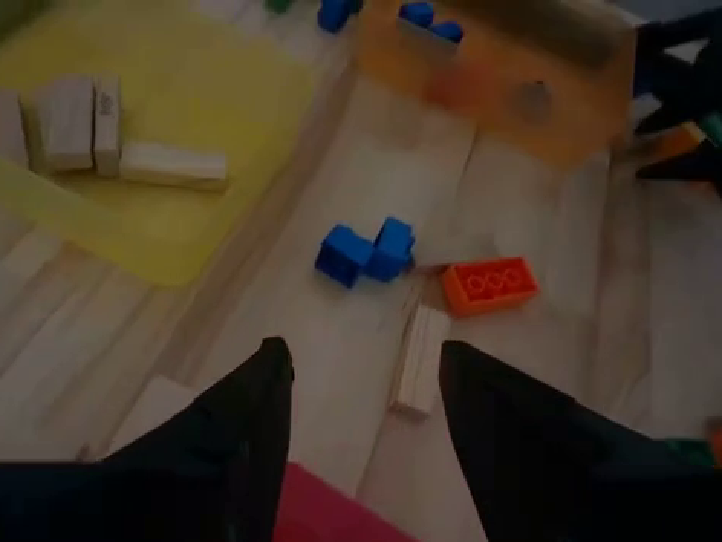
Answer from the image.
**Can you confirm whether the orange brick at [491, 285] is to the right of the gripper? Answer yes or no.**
yes

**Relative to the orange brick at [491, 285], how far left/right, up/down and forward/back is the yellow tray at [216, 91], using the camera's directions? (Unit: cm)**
20.7 cm left, 15.8 cm up, 5.2 cm forward

